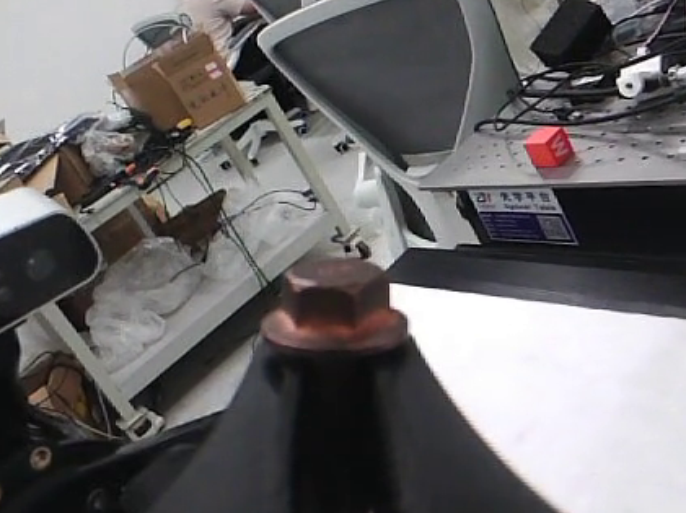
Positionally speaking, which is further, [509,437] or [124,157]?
[124,157]

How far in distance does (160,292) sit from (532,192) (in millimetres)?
2142

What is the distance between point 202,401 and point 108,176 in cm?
76.1

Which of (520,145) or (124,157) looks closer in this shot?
(520,145)

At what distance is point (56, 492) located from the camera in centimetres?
20.2

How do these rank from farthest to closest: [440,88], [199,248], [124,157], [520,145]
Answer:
[199,248], [124,157], [440,88], [520,145]

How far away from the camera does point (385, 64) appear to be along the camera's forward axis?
1.34 meters

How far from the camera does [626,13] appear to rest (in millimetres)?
975

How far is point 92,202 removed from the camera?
2408 mm

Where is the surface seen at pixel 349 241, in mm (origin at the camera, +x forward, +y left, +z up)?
(2814, -23, 52)

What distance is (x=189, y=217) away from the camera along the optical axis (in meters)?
2.87

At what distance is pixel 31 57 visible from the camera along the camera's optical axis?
3.99 m

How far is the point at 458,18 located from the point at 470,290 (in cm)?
56.3

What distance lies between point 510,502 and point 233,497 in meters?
0.03

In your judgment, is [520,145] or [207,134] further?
[207,134]

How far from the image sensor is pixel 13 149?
2718 millimetres

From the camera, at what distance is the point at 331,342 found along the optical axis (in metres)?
0.10

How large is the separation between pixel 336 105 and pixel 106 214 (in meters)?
1.15

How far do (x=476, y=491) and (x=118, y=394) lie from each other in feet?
8.70

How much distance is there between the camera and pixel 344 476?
10.9 centimetres

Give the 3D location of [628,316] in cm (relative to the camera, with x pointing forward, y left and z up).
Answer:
(64.8, -22.7, -4.7)

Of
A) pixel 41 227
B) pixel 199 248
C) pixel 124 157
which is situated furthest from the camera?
pixel 199 248

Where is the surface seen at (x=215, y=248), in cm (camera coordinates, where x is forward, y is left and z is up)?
(287.7, 46.0, 3.0)
